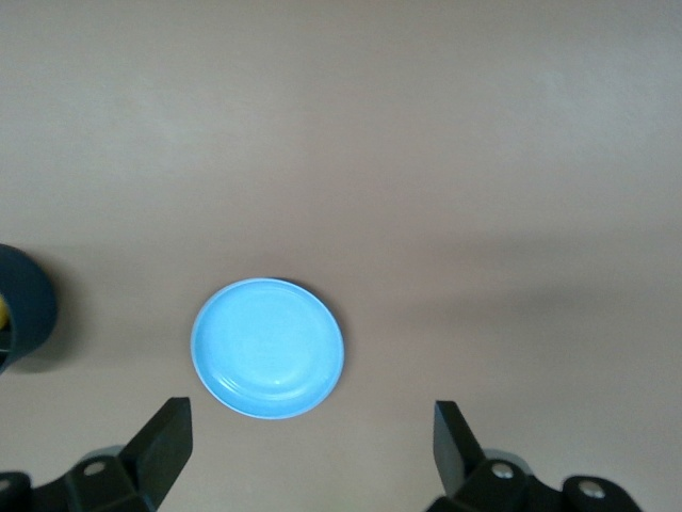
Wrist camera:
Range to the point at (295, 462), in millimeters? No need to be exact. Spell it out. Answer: five hundred ninety-eight millimetres
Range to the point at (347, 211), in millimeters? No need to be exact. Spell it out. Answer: five hundred twenty-one millimetres
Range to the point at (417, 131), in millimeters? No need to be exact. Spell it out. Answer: four hundred ninety-nine millimetres
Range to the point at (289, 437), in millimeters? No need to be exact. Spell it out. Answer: five hundred ninety millimetres
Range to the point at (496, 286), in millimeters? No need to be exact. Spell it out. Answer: five hundred thirty-nine millimetres
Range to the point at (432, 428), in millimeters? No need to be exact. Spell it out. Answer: five hundred eighty-three millimetres
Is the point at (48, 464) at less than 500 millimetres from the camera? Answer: no
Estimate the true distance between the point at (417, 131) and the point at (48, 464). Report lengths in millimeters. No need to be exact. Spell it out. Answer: seven hundred five millimetres
